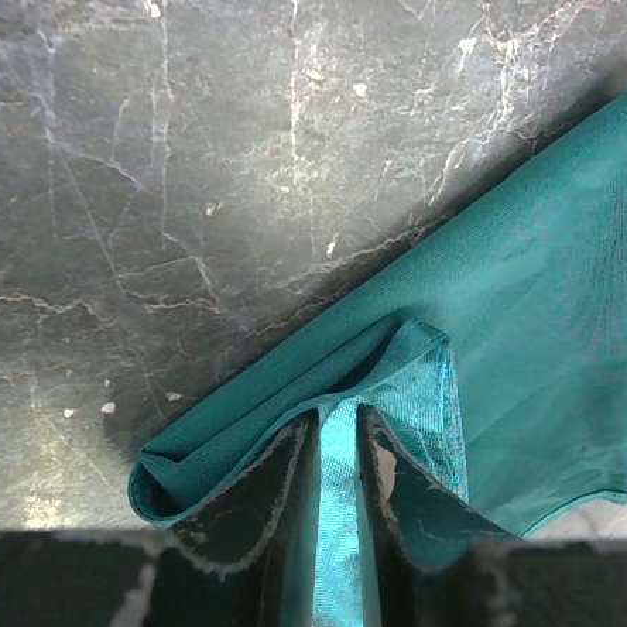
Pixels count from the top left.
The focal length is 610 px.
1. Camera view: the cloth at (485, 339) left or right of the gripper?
Right
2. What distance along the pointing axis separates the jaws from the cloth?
34 millimeters
